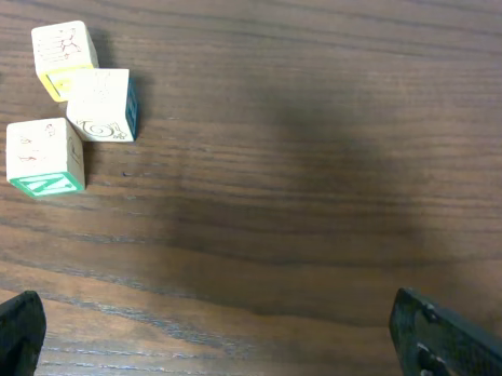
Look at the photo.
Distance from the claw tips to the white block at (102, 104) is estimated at 0.130 m.
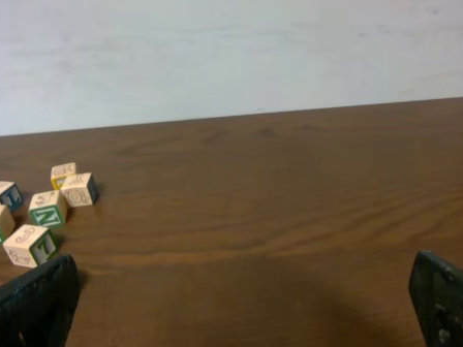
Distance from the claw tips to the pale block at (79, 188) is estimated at 0.350 m.
